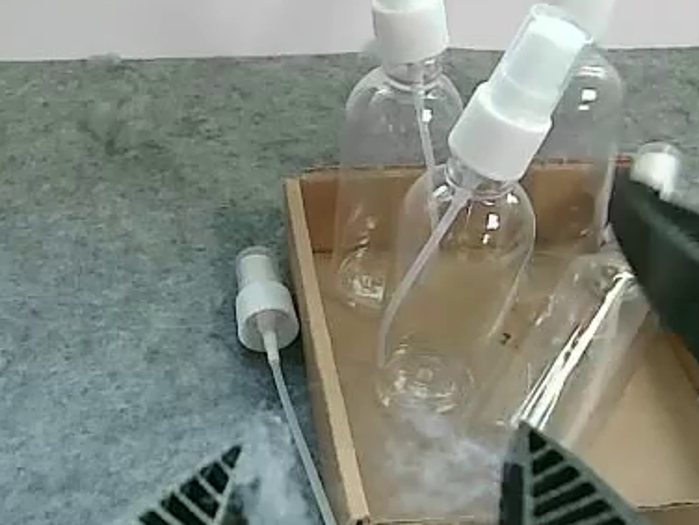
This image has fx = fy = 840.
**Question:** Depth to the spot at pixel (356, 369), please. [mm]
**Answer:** roughly 321 mm

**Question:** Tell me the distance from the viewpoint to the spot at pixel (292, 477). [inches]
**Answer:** roughly 11.3 in

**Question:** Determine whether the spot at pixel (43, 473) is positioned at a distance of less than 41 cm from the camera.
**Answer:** yep

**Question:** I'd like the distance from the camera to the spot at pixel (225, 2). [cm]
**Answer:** roughly 44.0 cm

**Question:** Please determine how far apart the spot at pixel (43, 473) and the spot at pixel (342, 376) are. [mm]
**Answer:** roughly 114 mm

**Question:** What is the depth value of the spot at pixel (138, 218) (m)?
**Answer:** roughly 0.368 m

